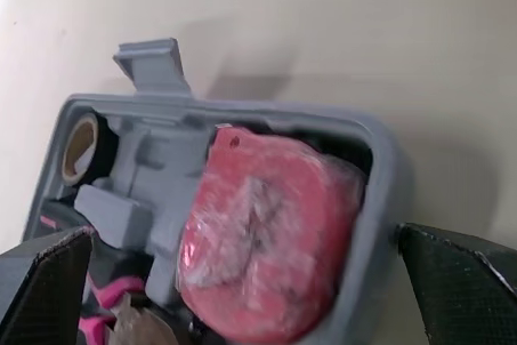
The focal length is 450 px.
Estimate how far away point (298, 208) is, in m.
0.105
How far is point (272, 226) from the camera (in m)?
0.110
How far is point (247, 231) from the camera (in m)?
0.116
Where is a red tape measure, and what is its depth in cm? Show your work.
Pixel: (268, 231)
Edges: (234, 342), (296, 141)
Size in the image = sqrt((296 - 234)^2 + (342 - 141)^2) = 210 px
Actual size ≈ 5.3 cm
Depth = focal length * actual size / size in the image = 450 * 5.3 / 210 = 11.4 cm
